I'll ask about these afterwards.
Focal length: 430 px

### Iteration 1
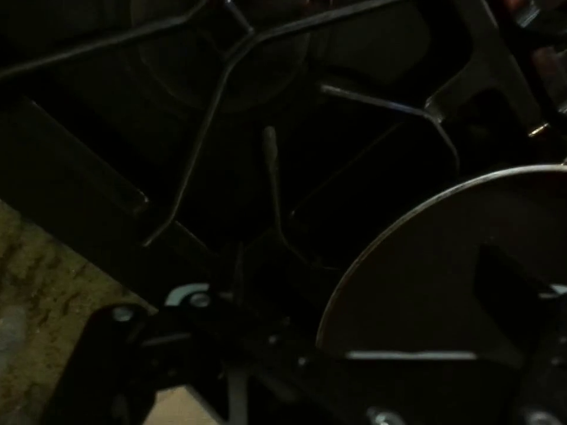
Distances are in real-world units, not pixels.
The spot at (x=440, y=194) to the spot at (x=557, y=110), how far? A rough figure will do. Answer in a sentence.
Going straight from the spot at (x=440, y=194) to the spot at (x=557, y=110) covers 13 cm.
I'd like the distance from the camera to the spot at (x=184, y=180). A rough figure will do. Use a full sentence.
The camera's distance to the spot at (x=184, y=180) comes out to 22 cm.
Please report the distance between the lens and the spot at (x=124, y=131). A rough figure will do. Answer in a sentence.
Looking through the camera, the spot at (x=124, y=131) is about 27 cm away.
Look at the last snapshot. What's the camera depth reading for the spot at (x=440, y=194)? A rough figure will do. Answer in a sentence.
The distance from the camera to the spot at (x=440, y=194) is 20 cm.

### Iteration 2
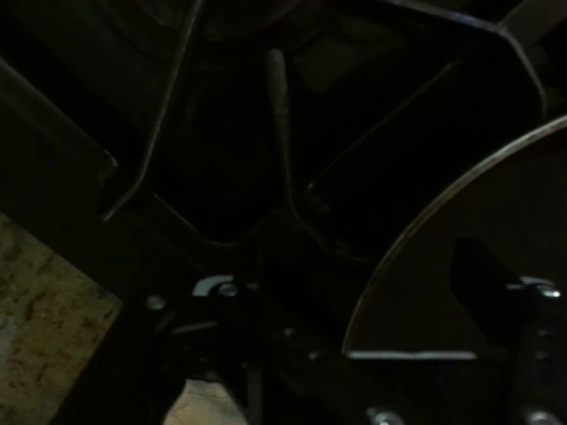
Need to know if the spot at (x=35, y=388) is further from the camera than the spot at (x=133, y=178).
Yes
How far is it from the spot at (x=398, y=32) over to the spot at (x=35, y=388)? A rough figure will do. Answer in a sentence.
The spot at (x=398, y=32) and the spot at (x=35, y=388) are 30 cm apart.
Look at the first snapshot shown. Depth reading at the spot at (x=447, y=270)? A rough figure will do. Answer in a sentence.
The camera is separated from the spot at (x=447, y=270) by 26 cm.

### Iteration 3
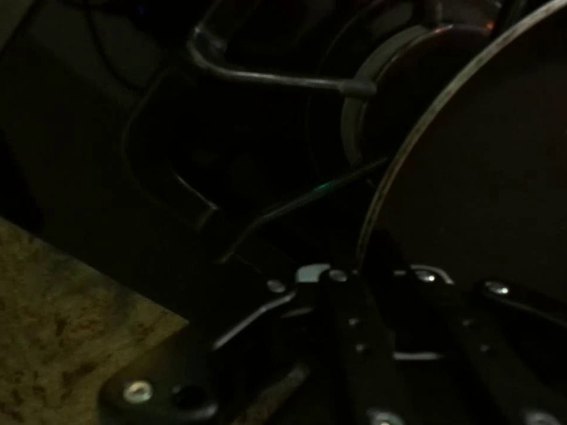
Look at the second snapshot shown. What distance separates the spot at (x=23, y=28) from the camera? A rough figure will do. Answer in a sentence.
The photo places the spot at (x=23, y=28) at a depth of 20 cm.
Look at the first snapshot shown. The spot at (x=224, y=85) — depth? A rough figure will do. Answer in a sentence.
The distance between the lens and the spot at (x=224, y=85) is 20 cm.
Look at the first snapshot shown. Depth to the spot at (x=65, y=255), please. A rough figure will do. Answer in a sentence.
Looking through the camera, the spot at (x=65, y=255) is about 29 cm away.
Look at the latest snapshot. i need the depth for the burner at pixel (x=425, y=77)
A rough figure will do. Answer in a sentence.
The burner at pixel (x=425, y=77) has a depth from the camera of 19 cm.
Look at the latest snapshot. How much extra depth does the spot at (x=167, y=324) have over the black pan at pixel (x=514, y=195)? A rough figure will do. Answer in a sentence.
The depth offset of the spot at (x=167, y=324) relative to the black pan at pixel (x=514, y=195) is 9 cm.
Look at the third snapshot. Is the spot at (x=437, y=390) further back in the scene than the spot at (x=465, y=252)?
No
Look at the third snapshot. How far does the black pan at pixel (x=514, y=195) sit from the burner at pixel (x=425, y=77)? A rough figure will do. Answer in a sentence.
distance from the burner at pixel (x=425, y=77) to the black pan at pixel (x=514, y=195) is roughly 6 cm
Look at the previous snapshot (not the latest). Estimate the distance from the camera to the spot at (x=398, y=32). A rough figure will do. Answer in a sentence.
The distance from the camera to the spot at (x=398, y=32) is 20 cm.
